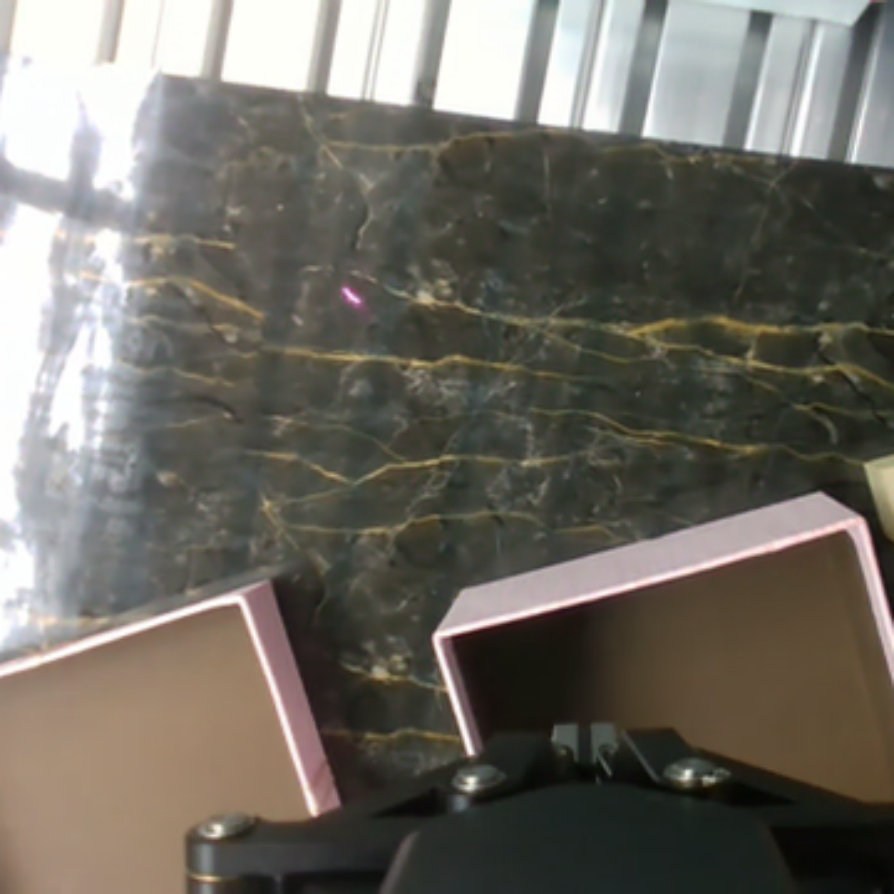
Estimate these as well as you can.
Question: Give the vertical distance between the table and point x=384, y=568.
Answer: It's 0 mm up.

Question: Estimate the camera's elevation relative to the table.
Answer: It's 431 mm up.

